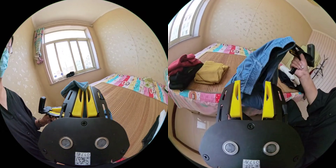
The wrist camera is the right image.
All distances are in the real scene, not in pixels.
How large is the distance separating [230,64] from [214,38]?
1266 millimetres

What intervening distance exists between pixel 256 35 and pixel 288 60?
4.693 feet

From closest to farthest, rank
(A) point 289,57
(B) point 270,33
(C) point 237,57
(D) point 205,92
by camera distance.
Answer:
1. (D) point 205,92
2. (C) point 237,57
3. (B) point 270,33
4. (A) point 289,57

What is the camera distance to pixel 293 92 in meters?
0.585

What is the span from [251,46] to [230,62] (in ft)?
3.425

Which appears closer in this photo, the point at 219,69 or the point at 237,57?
the point at 219,69

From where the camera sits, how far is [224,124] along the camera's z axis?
46 mm

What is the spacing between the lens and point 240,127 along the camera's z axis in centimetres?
4.5

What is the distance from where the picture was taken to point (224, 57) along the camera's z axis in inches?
26.64

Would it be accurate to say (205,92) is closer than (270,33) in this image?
Yes

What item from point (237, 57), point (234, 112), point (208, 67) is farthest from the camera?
point (237, 57)

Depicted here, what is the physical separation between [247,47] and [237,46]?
0.277 m

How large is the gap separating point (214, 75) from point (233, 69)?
222 mm

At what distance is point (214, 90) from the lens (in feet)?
1.071

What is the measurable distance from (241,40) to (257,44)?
0.450 meters

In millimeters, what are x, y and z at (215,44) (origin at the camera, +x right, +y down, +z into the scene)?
(-941, -989, 1051)

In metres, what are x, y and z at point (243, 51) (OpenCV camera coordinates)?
(-0.193, -0.694, 1.094)

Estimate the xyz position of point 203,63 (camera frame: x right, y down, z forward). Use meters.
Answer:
(-0.541, -0.228, 0.478)

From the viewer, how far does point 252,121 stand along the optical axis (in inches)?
2.00

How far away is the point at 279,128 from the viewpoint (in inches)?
1.68

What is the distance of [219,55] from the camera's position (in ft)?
2.276

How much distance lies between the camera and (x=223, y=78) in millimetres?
427

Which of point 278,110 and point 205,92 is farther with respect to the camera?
point 205,92
